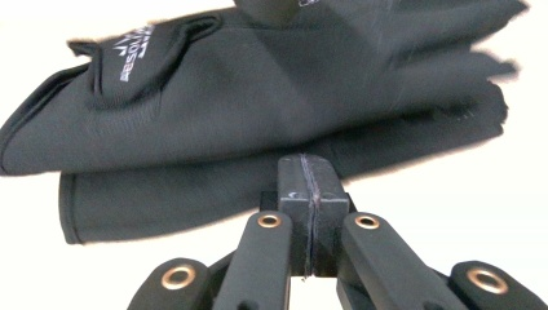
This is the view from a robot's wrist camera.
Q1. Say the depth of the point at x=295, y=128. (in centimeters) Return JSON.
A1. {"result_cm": 11.0}

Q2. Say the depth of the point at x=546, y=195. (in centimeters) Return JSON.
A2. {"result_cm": 10.9}

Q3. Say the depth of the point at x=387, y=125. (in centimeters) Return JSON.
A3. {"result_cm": 12.3}

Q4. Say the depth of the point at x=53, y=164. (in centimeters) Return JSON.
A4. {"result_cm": 11.9}

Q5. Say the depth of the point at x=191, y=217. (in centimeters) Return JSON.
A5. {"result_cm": 10.6}

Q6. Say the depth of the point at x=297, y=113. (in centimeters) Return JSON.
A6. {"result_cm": 11.1}

